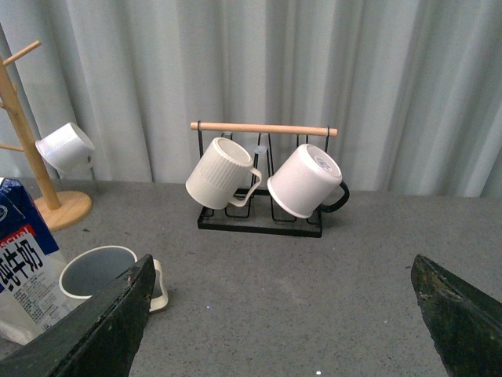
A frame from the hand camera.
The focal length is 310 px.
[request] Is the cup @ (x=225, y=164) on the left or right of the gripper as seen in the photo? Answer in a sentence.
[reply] The cup @ (x=225, y=164) lies to the gripper's left.
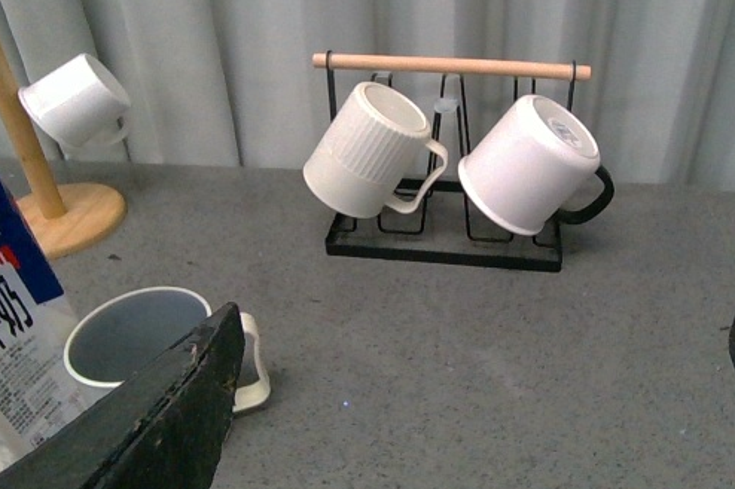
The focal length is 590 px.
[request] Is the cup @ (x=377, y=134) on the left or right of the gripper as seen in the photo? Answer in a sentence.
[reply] The cup @ (x=377, y=134) lies to the gripper's left.
